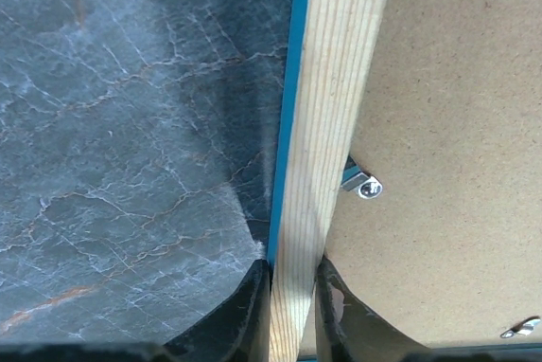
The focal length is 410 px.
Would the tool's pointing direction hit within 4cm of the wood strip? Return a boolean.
False
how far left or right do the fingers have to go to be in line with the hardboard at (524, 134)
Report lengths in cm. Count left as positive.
-7
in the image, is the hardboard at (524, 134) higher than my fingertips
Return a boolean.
True
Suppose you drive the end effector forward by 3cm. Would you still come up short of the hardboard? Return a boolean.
False
